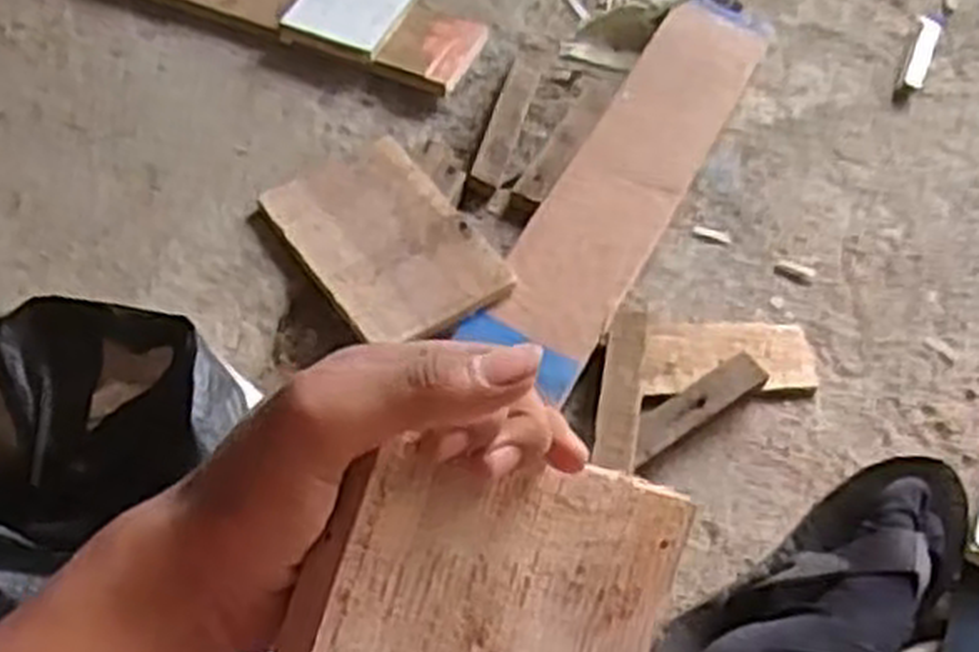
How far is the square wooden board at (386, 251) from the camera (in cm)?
96.7
